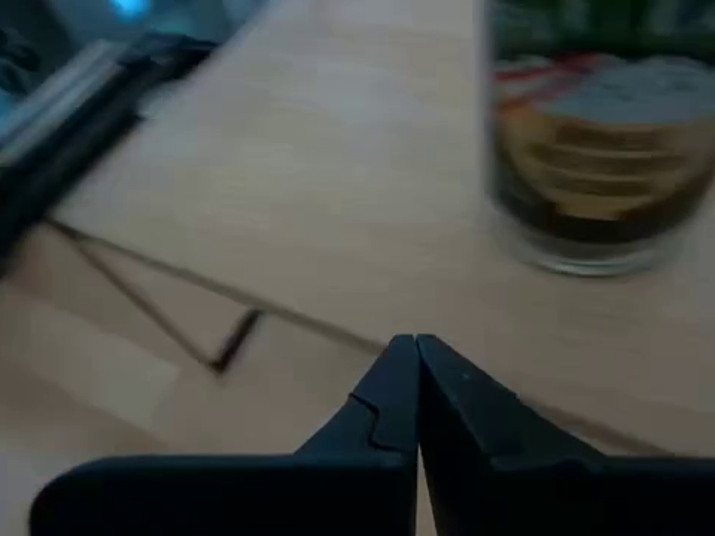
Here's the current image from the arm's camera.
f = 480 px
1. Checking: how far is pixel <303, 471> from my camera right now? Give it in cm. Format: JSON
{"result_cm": 3.5}
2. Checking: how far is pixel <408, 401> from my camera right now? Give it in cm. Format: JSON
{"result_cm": 7.2}
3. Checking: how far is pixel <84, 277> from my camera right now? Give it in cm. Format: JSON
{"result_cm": 38.5}
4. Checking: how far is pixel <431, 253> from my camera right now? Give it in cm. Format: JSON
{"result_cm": 32.6}
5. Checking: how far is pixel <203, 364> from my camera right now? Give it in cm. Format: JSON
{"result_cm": 31.5}
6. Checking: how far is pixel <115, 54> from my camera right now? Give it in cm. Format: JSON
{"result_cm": 57.4}
